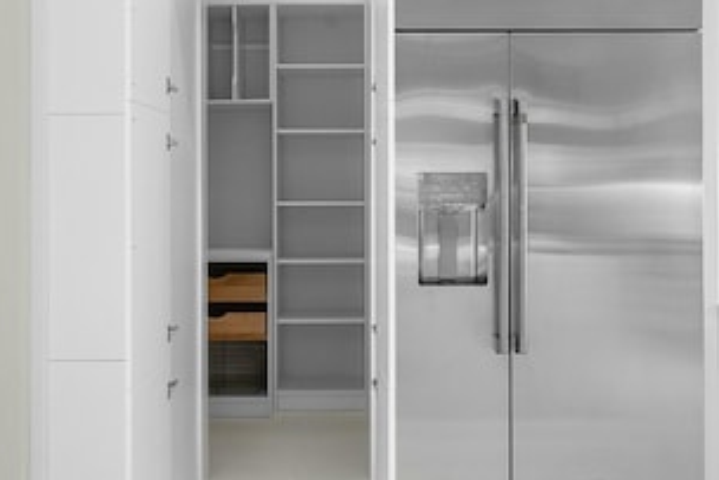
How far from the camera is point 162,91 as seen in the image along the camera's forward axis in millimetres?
2772

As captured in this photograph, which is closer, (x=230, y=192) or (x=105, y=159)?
(x=105, y=159)

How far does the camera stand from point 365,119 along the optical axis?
4915 mm

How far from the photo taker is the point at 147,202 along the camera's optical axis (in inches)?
102

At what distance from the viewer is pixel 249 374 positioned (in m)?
4.94

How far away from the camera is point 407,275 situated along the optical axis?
2797 millimetres

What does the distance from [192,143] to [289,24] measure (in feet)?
5.86

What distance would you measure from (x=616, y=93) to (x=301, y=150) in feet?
8.45

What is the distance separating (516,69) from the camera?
9.02 feet

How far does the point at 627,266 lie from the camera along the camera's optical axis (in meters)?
2.83

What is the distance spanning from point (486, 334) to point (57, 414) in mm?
1541

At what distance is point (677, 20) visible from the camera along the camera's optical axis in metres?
2.76

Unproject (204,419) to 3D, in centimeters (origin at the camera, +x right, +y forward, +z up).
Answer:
(-72, 375, -82)

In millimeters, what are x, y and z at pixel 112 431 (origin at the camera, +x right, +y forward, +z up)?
(-879, 2890, -675)

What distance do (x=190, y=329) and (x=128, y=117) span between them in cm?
123

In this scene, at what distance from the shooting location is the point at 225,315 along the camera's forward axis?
4783mm

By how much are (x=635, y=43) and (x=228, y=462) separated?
2735 millimetres

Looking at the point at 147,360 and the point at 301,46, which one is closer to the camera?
the point at 147,360

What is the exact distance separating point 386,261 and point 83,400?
126 cm

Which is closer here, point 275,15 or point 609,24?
point 609,24

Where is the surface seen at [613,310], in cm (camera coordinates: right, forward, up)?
(88, 284, -24)
